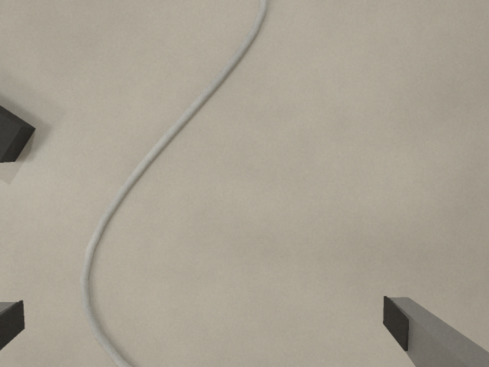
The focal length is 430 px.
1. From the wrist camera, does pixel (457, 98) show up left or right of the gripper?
Right
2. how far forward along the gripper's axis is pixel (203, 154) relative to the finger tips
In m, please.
0.102 m
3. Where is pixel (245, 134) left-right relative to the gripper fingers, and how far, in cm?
Right by 1.4 cm
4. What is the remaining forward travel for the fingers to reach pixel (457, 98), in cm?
10.4 cm
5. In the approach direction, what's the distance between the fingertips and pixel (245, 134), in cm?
10.3 cm
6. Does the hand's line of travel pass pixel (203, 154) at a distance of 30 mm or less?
No
